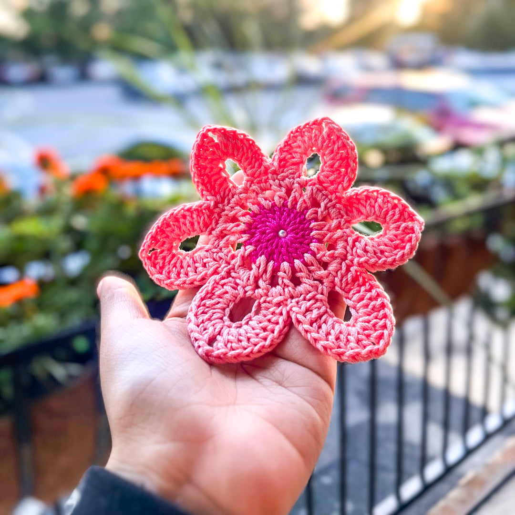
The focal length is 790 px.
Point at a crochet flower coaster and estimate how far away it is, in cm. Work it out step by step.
Position in the image: (282, 245)
Opposite edges: (154, 225), (403, 262)
Apparent size = √((403 - 154)² + (262 - 225)²) = 252 px
Actual size ≈ 11.0 cm
Depth = focal length × actual size / apparent size = 790 × 11.0 / 252 = 34.5 cm
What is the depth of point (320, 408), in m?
0.33
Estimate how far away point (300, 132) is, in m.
0.34
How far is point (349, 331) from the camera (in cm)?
32.8
